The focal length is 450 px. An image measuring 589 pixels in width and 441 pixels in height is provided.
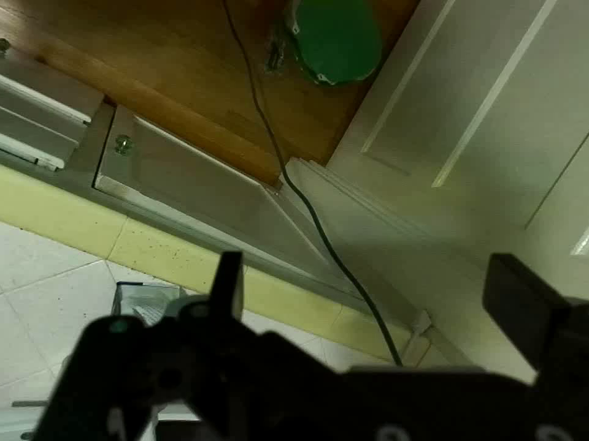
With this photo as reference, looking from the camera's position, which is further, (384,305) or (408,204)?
(408,204)

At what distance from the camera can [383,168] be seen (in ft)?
4.118

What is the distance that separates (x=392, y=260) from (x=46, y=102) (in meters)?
0.720

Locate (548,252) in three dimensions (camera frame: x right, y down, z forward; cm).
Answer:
(40.2, 5.0, 73.1)

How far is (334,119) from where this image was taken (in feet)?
5.056

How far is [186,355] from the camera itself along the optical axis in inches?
4.37

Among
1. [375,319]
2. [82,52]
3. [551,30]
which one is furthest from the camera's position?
[82,52]

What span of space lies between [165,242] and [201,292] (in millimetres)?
89

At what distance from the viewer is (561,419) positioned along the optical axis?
0.074 m

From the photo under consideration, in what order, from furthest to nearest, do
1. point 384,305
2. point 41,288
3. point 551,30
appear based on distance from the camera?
point 551,30 > point 384,305 > point 41,288

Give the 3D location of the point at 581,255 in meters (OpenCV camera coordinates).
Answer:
(0.424, 0.051, 0.683)

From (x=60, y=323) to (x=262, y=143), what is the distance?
3.480 feet

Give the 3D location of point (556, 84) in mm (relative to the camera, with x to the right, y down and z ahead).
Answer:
(475, -248, 838)

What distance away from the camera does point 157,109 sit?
1.335 metres

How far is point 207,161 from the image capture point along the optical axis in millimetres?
1218

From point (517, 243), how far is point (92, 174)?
2.252ft

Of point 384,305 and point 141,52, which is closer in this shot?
point 384,305

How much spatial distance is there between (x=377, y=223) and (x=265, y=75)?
65.0 cm

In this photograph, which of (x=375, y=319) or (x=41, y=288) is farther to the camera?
(x=375, y=319)

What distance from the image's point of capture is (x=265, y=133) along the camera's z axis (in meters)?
1.473

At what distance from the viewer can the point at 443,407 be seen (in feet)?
0.285

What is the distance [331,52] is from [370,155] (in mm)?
334

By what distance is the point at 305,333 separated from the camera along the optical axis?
62.1 cm
